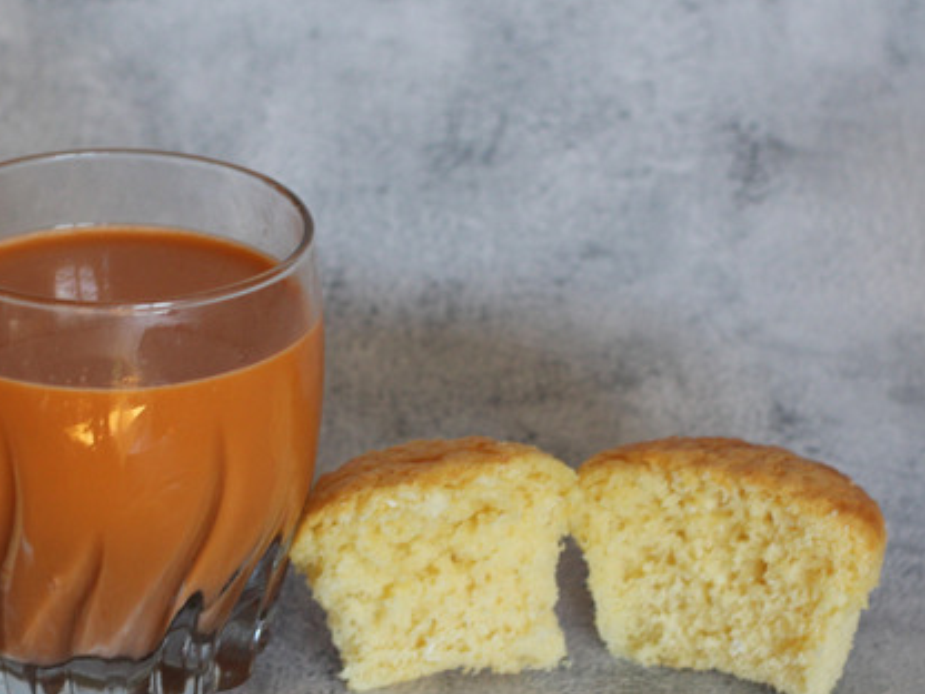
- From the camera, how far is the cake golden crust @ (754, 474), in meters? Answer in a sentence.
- From the lens, the cake golden crust @ (754, 474) is about 0.622 meters away.
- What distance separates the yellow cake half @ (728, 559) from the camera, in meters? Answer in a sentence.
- In camera coordinates, the yellow cake half @ (728, 559) has a depth of 0.628 meters.
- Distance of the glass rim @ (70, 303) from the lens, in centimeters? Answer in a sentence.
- The distance from the camera to the glass rim @ (70, 303) is 57.8 centimeters.
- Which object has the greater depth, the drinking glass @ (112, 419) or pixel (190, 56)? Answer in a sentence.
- Comparing pixel (190, 56) and the drinking glass @ (112, 419), the more distant object is pixel (190, 56).
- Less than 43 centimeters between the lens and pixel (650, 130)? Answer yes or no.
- No
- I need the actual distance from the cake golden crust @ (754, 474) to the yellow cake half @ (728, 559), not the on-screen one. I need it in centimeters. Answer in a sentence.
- The 3D distance between the cake golden crust @ (754, 474) and the yellow cake half @ (728, 559) comes to 2.0 centimeters.
